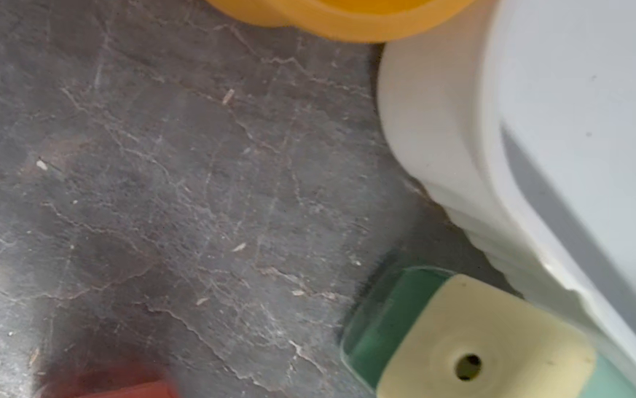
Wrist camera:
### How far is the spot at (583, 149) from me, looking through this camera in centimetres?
~26.7 cm.

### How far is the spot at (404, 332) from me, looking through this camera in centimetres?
~19.5 cm.

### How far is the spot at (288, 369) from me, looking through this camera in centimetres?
~21.1 cm.

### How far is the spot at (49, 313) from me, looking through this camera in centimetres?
~15.5 cm.

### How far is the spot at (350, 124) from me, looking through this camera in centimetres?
~20.6 cm.

